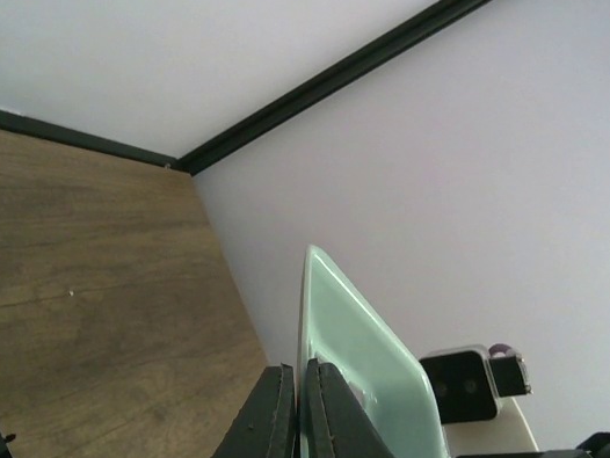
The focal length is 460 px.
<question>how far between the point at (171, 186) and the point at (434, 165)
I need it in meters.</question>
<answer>Best guess: 0.381 m.</answer>
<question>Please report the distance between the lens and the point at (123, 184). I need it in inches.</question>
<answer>21.5 in from the camera.</answer>
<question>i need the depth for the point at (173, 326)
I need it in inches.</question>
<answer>Around 20.1 in.</answer>
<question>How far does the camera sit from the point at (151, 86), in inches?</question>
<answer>20.7 in or so.</answer>
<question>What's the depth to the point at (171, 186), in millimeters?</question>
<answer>Roughly 649 mm.</answer>
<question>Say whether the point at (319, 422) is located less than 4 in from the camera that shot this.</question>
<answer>yes</answer>
